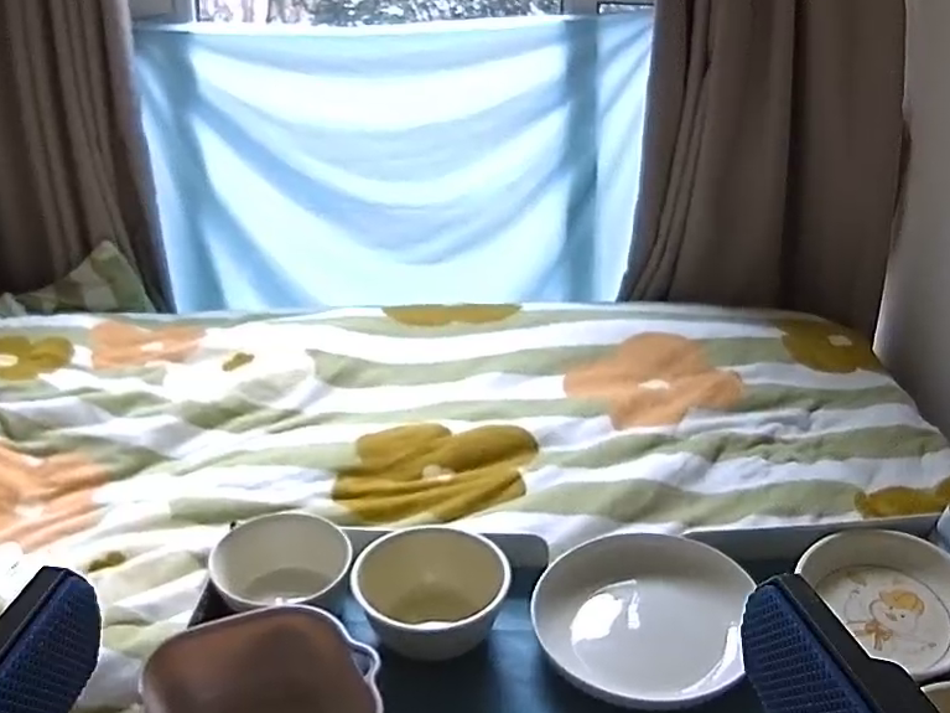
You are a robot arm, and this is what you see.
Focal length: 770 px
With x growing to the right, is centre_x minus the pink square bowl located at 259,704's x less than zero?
no
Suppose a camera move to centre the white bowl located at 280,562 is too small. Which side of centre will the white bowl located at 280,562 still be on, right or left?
left
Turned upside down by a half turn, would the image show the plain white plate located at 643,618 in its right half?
no
